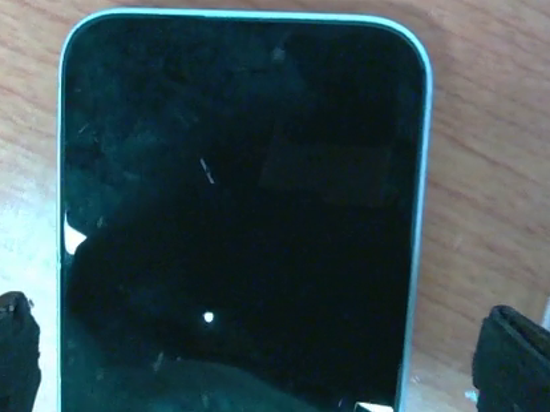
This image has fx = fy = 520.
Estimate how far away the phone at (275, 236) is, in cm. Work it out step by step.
True size: about 7.2 cm
Opposite edges: (57, 236), (419, 236)
Size in pixels = 419 - 57 = 362 px
Depth = focal length * true size / size in pixels = 520 * 7.2 / 362 = 10.3 cm
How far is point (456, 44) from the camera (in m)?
0.10
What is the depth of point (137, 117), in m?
0.10
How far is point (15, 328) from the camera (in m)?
0.09
